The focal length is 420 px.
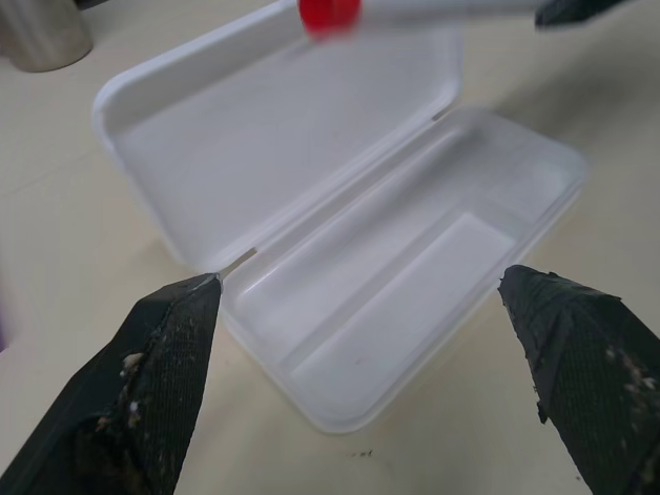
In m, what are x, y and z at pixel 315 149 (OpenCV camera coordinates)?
(-0.007, -0.048, 0.204)

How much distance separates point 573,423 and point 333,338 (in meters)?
0.114

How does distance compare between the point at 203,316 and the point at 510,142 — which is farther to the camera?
the point at 510,142

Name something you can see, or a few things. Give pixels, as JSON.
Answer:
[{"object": "slim white-barrelled red marker", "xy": [413, 8]}]

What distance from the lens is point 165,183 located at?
159 millimetres

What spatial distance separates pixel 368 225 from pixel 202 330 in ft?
0.452

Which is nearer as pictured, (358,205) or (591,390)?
(591,390)

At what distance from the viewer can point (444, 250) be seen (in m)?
0.204

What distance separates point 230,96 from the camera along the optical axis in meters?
0.163

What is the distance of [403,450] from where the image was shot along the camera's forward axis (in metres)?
0.154

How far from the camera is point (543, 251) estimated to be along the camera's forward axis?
0.666 ft

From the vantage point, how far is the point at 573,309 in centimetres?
7.3

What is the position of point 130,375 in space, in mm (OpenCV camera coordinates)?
(-29, 19, 60)

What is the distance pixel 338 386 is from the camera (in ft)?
0.550

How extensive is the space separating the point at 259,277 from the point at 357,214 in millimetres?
61

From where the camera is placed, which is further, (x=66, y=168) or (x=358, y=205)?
(x=66, y=168)

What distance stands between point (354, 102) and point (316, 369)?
13.1cm

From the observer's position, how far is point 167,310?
7.3 cm
